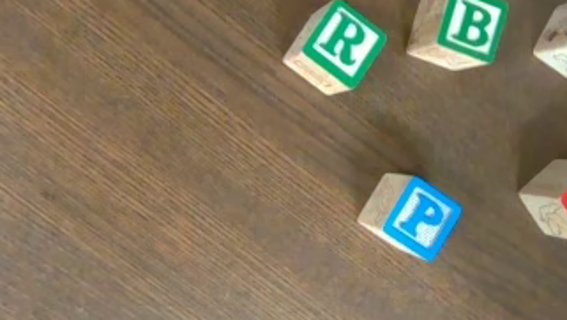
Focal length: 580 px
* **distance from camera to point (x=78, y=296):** 26.3 cm
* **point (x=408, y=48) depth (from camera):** 29.8 cm
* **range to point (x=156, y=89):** 26.9 cm
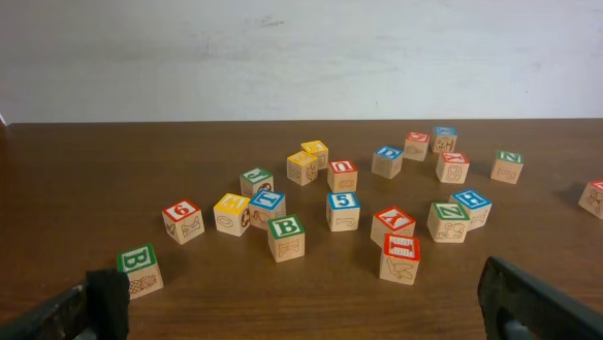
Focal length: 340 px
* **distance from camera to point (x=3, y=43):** 55.0 cm
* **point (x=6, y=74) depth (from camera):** 57.9 cm
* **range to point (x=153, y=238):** 35.6 cm
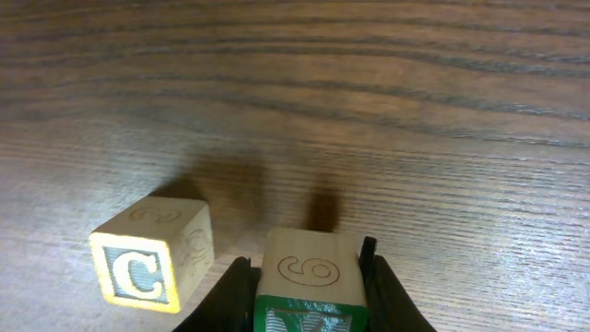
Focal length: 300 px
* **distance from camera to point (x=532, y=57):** 8.7 cm
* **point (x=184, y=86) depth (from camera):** 10.8 cm
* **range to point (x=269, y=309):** 7.7 cm
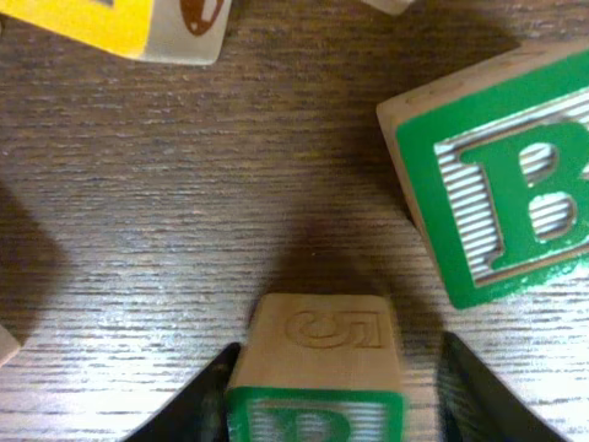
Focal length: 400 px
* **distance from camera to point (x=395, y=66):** 7.5 cm
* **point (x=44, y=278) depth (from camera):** 10.3 cm
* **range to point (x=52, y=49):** 8.3 cm
